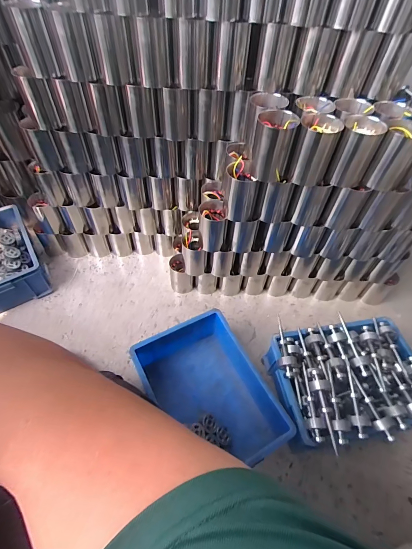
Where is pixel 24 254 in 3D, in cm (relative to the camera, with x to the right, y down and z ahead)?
(-70.1, -7.6, 112.5)

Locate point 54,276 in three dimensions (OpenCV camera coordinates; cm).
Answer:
(-61.8, 0.7, 118.4)

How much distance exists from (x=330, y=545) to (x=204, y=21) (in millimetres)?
831

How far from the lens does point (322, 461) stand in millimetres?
796

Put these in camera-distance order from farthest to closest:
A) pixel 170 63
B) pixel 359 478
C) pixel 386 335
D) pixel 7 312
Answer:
pixel 7 312
pixel 386 335
pixel 359 478
pixel 170 63

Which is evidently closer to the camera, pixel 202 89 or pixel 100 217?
pixel 202 89

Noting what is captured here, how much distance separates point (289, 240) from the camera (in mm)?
901

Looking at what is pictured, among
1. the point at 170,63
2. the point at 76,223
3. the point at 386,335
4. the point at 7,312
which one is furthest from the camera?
the point at 76,223

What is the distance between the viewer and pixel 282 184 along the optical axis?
2.424 ft

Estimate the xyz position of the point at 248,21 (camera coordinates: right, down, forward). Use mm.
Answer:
(93, -547, 628)

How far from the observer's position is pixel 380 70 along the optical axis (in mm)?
689

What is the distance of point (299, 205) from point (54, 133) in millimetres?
741

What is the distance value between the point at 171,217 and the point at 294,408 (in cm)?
74.6

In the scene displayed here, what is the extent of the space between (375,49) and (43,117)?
85.9 cm

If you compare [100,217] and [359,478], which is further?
[100,217]

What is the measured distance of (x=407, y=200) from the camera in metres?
0.763

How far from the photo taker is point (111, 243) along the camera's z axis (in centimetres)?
121.3

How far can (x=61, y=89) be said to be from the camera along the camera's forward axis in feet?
2.486

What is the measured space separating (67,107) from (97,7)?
10.05 inches

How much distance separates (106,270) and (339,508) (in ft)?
3.526

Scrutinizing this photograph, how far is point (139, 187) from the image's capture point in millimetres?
979

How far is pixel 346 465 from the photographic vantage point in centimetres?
78.9

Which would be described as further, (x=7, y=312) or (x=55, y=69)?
(x=7, y=312)
